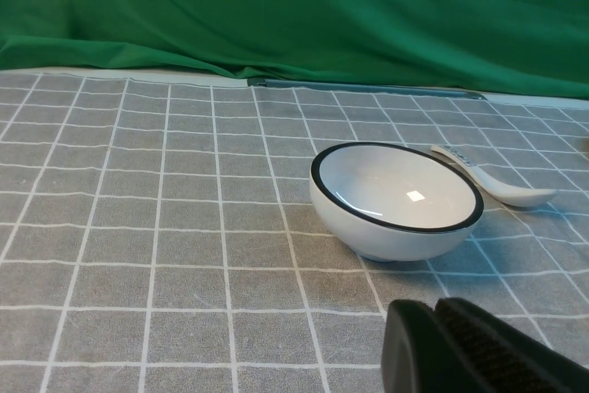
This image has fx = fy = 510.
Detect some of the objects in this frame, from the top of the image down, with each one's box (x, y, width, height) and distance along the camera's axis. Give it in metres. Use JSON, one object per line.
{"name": "white bowl", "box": [310, 142, 174, 120], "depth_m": 0.372}
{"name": "white spoon", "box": [431, 145, 127, 62], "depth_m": 0.423}

